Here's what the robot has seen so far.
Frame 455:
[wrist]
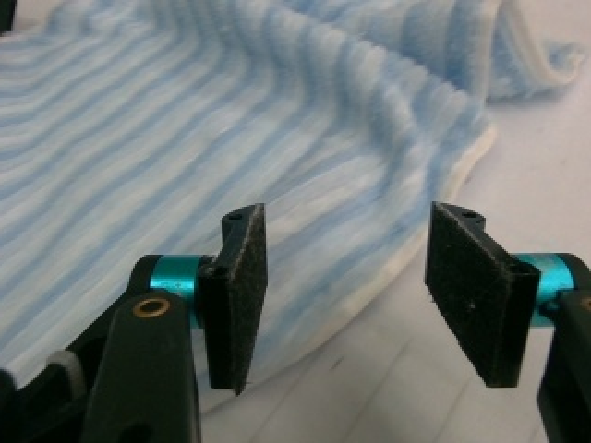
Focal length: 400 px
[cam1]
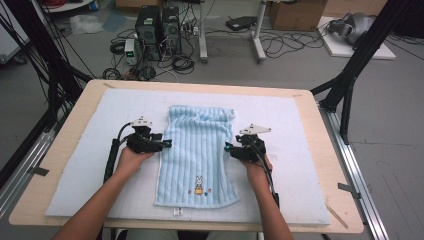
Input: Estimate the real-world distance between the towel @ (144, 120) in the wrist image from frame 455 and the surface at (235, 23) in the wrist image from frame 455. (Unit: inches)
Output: 2.7
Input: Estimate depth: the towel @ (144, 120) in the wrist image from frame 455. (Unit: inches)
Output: 7.4
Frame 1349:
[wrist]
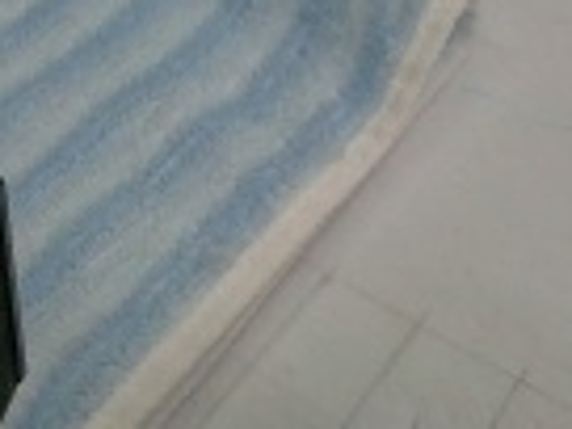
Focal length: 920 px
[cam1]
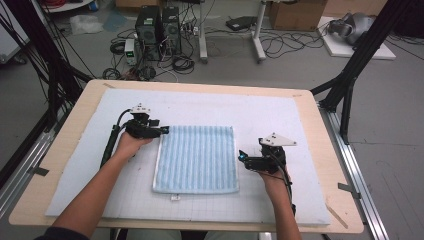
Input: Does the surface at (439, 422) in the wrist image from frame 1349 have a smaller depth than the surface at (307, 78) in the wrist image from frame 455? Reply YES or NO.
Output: YES
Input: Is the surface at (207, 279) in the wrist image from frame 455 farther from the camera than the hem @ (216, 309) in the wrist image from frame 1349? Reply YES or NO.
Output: NO
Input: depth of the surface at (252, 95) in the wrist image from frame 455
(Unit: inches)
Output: 7.6
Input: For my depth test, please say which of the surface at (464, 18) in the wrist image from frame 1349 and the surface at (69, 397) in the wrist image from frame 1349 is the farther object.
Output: surface at (464, 18) in the wrist image from frame 1349
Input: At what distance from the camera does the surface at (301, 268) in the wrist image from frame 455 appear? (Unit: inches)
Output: 5.4
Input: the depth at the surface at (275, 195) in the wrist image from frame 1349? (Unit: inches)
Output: 7.1
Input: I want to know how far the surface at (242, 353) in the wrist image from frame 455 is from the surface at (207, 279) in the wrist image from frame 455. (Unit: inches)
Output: 0.7
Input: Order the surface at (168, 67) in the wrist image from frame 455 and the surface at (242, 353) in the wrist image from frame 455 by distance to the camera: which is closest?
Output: surface at (242, 353) in the wrist image from frame 455
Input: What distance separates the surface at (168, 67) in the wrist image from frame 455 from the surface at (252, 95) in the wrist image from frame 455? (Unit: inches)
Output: 2.1
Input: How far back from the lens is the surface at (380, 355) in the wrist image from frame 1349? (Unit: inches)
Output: 6.2
